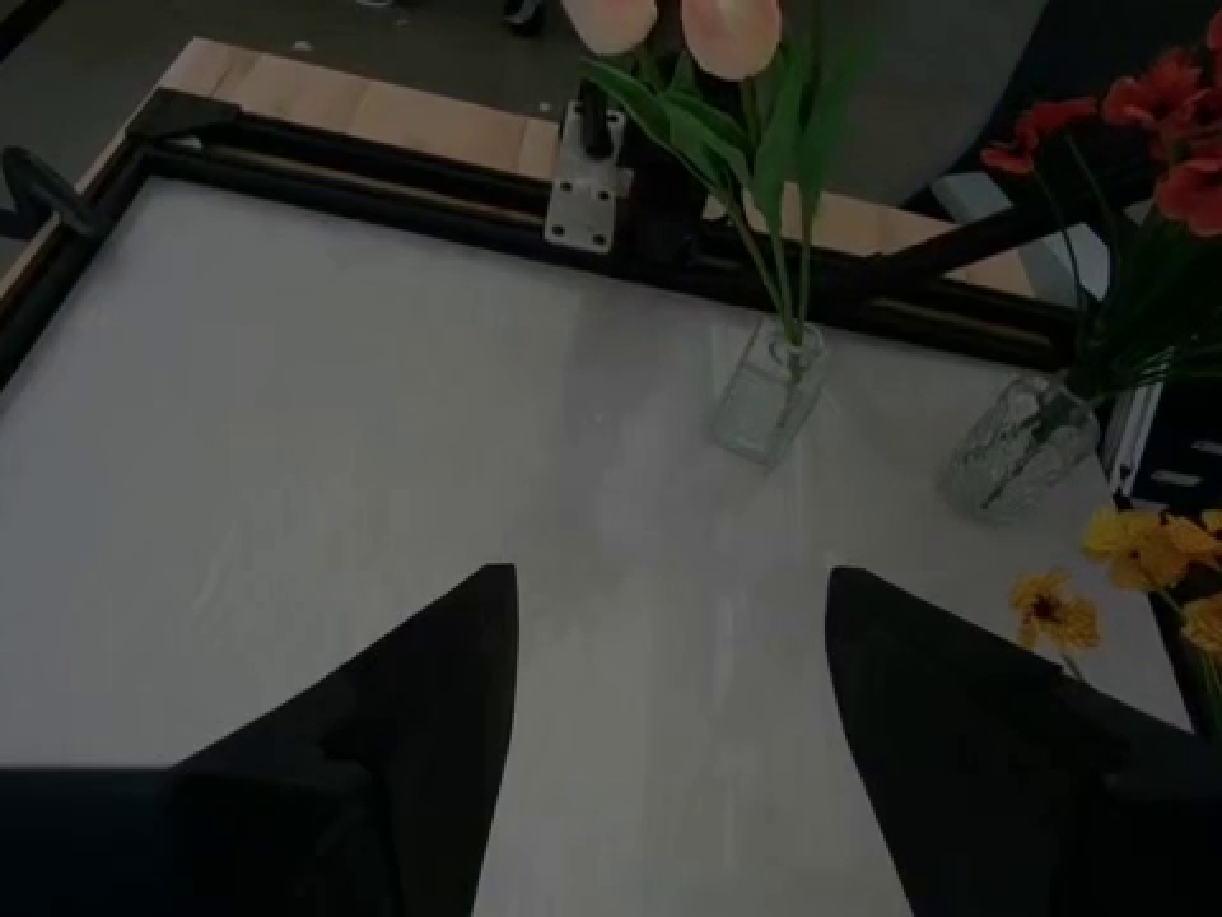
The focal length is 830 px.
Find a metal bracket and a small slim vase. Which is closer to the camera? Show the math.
Metal bracket: at (589, 177), depth ≈ 65.4 cm
Small slim vase: at (765, 396), depth ≈ 51.0 cm
Compare the depths: 51.0 < 65.4
Closer to the camera: small slim vase
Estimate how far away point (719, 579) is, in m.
0.494
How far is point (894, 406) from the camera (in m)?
0.615
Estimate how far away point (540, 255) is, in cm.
61.5
